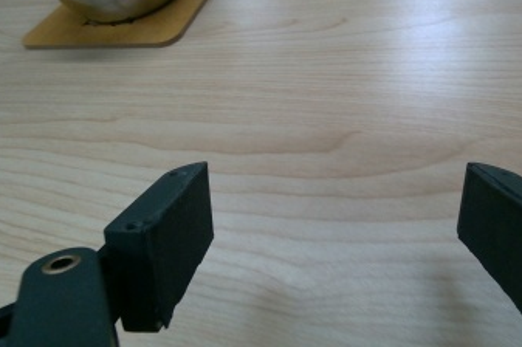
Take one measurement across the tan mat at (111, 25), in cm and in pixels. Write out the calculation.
Actual size ≈ 14.2 cm
Endpoints: (24, 46), (204, 4)
Apparent size = √((204 - 24)² + (46 - 4)²) = 185 px
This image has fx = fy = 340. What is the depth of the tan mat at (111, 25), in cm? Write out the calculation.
Distance = focal length · actual size / apparent size = 340 · 14.2 / 185 = 26.1 cm
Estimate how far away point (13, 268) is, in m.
0.142
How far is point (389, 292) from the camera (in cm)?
11.4
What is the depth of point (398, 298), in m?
0.112
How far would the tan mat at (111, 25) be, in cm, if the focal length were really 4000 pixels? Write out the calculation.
Distance = focal length · actual size / apparent size = 4000 · 14.2 / 185 = 307.0 cm
